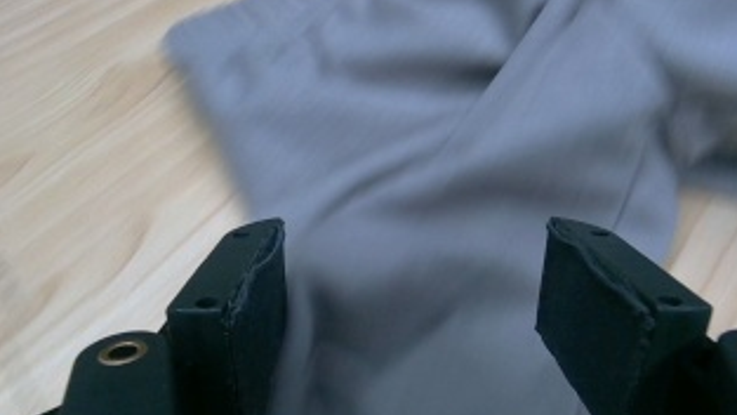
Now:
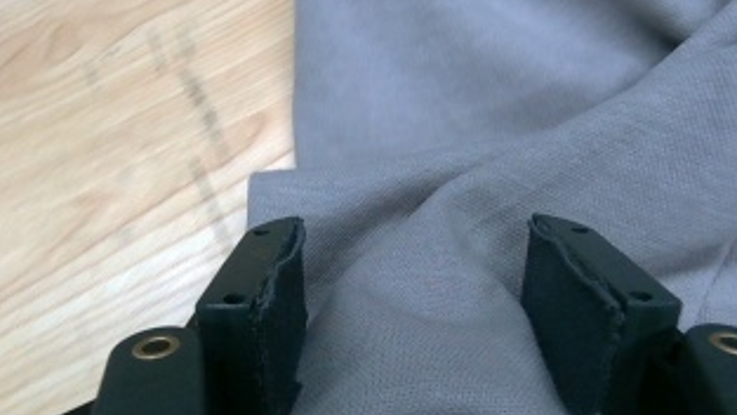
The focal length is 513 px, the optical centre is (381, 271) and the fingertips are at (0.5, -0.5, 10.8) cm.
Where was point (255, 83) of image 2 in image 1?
[49, 252]
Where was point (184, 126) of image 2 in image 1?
out of view
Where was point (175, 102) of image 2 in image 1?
out of view
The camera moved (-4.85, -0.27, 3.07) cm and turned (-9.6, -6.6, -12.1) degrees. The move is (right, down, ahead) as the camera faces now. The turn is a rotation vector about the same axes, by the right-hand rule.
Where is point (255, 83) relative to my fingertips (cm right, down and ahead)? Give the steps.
Same point in image 1: (49, 252)
Lens distortion: small
With the camera's turn undone = (49, 252) rotated by (9.6, 6.6, 12.1) degrees = (138, 108)
Disparity in x = 138 - 255 = -117 px
Pixels from centre = 138 - 381 = -243 px
Depth = (focal length * move right - pixels from centre * move ahead) / disparity = (513 * (-4.85) - (-243) * 3.07) / (-117) = (-2488.05 - (-746.01)) / (-117) = -1742.04 / (-117) = 14.9 cm
Right of the camera = (x - centre x) * depth / focal length = (255 - 381) * 14.9 / 513 = -3.7 cm
Down from the camera = (y - centre y) * depth / focal length = (83 - 271) * 14.9 / 513 = -5.5 cm
From the fingertips = (right, down, depth) - fingertips = (-3.7, -5.5, 14.9) - (0.5, -0.5, 10.8) = (-4.2, -5.0, 4.1) cm
Between the fingers? no
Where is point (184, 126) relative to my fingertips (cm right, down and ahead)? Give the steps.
Same point in image 1: out of view, so can't triangulate
Estimated depth: about 14.2 cm
Right of the camera = (x - centre x) * depth / focal length = (184 - 381) * 14.2 / 513 = -5.5 cm
Down from the camera = (y - centre y) * depth / focal length = (126 - 271) * 14.2 / 513 = -4.0 cm
From the fingertips = (right, down, depth) - fingertips = (-5.5, -4.0, 14.2) - (0.5, -0.5, 10.8) = (-6.0, -3.5, 3.4) cm
Between the fingers? no
